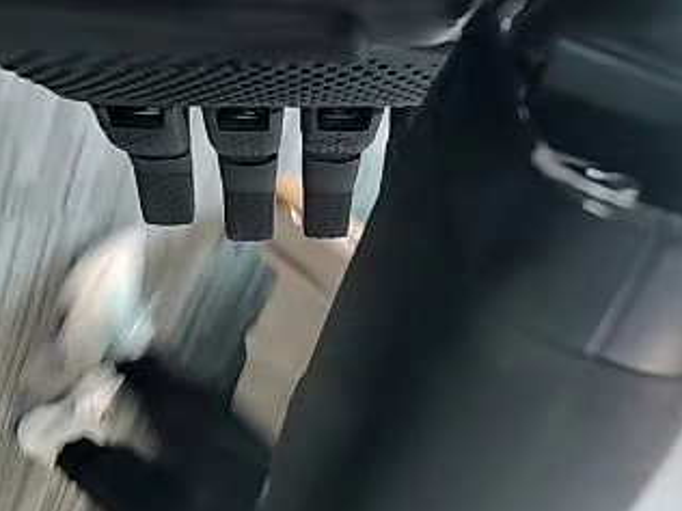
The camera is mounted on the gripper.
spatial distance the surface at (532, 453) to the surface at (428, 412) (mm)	11
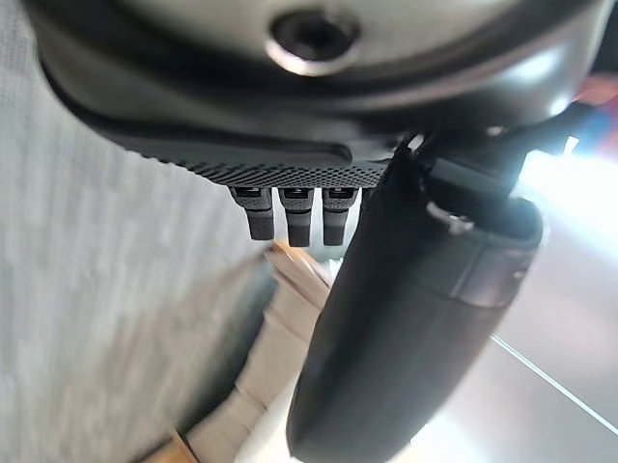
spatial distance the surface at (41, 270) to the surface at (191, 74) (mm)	1038
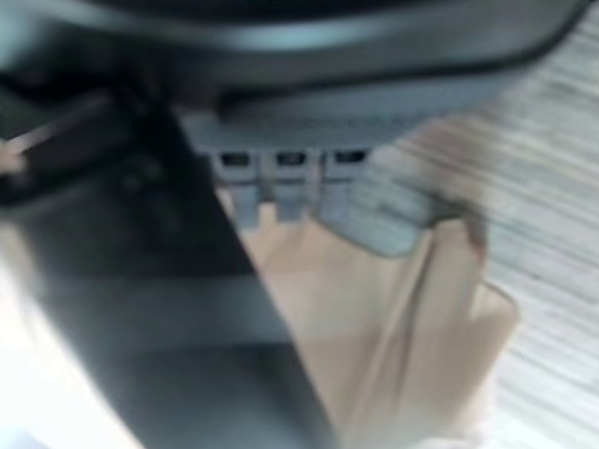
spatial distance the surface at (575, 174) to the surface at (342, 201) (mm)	636
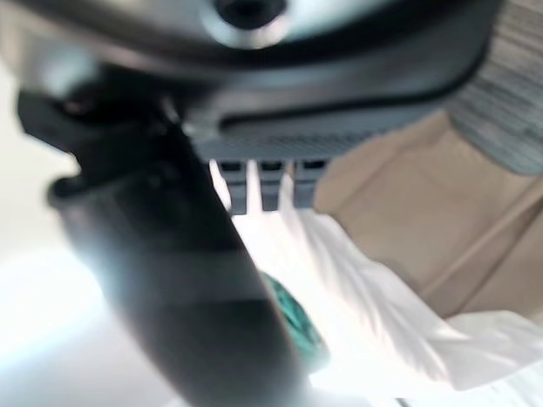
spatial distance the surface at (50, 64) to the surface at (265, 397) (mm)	93
